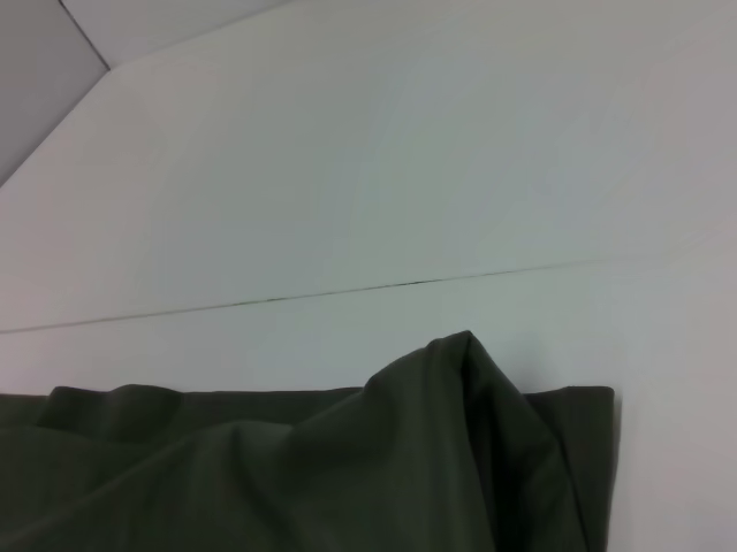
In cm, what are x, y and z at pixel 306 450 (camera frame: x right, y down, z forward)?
(-3.5, 8.8, 35.3)

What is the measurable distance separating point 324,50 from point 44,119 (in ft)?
1.671

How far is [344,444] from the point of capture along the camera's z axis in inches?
13.61

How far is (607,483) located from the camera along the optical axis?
0.934ft

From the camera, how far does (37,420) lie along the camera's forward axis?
491 millimetres

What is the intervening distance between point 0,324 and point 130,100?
1.498 ft

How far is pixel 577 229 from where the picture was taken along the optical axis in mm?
406

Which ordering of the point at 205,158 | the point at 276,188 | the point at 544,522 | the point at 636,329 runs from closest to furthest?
the point at 544,522
the point at 636,329
the point at 276,188
the point at 205,158

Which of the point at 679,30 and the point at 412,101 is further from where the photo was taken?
the point at 412,101

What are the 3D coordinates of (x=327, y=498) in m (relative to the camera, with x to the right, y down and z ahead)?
(-0.023, 0.104, 0.329)

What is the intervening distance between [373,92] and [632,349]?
1.366 feet

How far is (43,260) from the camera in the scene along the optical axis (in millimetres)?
724

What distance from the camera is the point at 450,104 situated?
583mm

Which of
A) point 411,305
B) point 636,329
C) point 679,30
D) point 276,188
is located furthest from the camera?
point 276,188

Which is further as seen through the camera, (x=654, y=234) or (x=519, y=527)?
(x=654, y=234)

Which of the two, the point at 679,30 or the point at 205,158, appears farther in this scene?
the point at 205,158

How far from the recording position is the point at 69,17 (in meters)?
1.118

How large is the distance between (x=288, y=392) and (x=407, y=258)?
117 mm

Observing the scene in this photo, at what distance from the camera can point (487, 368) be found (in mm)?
312

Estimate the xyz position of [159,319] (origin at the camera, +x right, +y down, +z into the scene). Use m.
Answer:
(-0.166, 0.032, 0.535)

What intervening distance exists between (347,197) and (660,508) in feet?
1.114

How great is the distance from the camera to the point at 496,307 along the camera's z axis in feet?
1.271

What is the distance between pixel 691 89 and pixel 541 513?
1.013 feet
